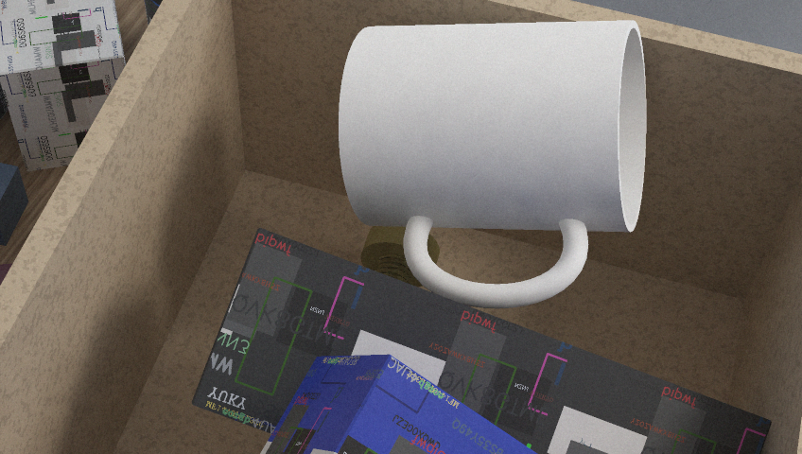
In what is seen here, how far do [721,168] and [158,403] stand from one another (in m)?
0.291

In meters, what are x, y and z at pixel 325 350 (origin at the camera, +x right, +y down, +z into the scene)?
(-0.028, 0.047, 0.506)

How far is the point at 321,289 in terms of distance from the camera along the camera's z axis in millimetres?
506

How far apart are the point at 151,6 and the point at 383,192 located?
0.240 m

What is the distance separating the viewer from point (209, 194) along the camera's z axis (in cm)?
67.9

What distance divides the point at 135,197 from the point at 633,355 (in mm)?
265

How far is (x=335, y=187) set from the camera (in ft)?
2.376

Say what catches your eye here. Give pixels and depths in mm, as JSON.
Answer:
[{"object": "box", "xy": [453, 352], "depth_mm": 510}]

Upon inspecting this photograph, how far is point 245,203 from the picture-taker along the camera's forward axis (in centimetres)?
72.1

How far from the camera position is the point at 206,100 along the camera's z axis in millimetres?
634

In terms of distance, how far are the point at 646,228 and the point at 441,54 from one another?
0.188 meters

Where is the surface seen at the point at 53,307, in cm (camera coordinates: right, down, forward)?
(-13.3, 3.1, 51.1)

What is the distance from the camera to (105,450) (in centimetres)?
61.9

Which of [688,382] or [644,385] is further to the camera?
[688,382]

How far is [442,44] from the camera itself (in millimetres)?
542

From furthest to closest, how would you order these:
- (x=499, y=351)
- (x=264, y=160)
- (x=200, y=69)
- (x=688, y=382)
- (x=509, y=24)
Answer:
(x=264, y=160) > (x=688, y=382) > (x=200, y=69) > (x=509, y=24) > (x=499, y=351)

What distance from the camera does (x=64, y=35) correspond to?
684mm

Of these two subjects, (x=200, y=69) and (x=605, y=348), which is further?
(x=605, y=348)
